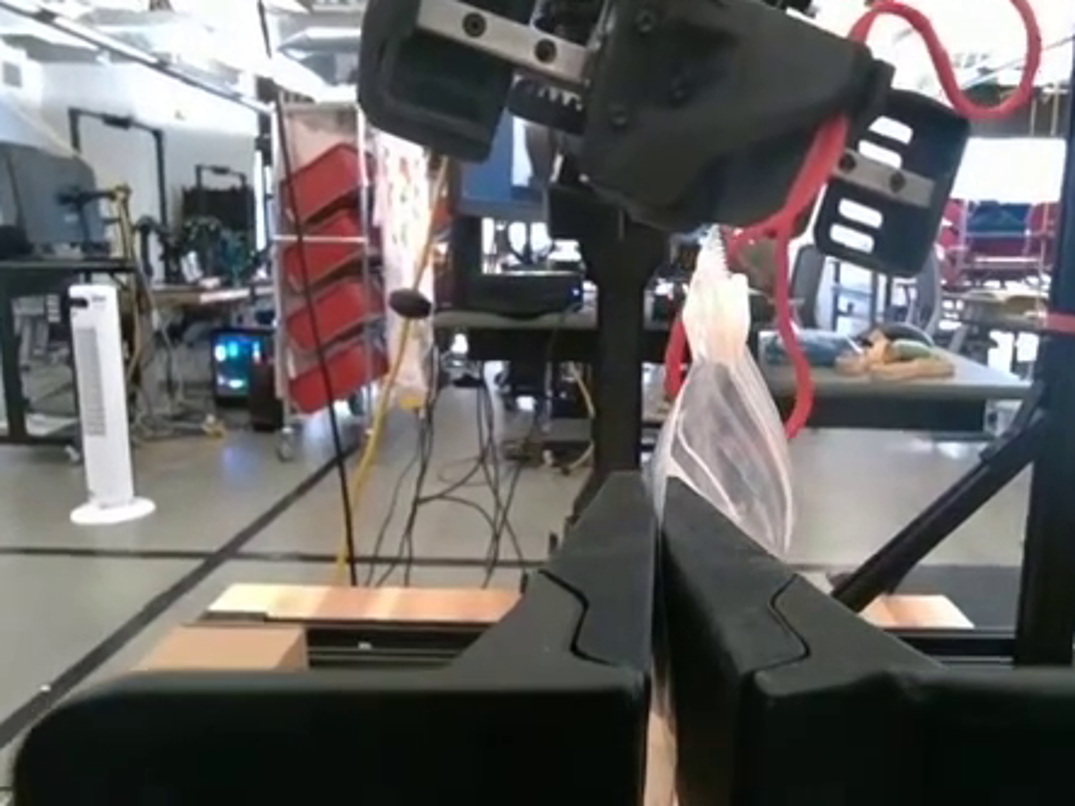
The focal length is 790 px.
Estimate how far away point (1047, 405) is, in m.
0.618
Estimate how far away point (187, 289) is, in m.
4.602
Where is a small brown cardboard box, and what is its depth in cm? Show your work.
Location: (199, 647)
Endpoints: (156, 647), (306, 647)
Size in pixels = 306 − 156 = 150 px
True size ≈ 11.5 cm
Distance = focal length × true size / size in pixels = 790 × 11.5 / 150 = 60.6 cm
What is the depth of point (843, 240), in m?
0.267
